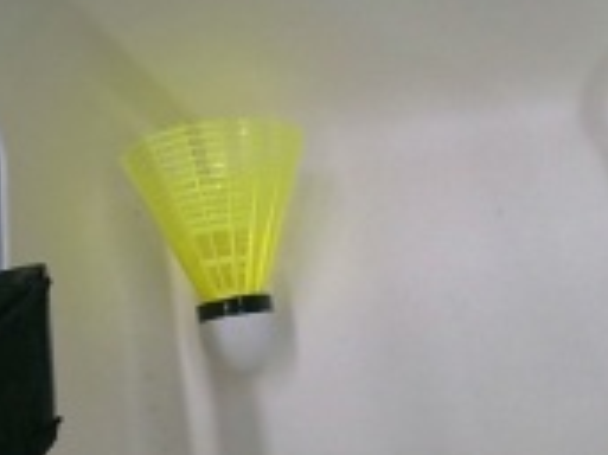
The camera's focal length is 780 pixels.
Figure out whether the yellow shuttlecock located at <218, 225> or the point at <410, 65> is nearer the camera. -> yellow shuttlecock located at <218, 225>
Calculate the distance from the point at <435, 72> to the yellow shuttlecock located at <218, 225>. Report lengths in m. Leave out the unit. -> 0.11
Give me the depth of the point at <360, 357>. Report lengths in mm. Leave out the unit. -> 278
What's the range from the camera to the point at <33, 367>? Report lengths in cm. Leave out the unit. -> 9
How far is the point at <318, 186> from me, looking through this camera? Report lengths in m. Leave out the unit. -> 0.30
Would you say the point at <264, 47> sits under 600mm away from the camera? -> Yes.
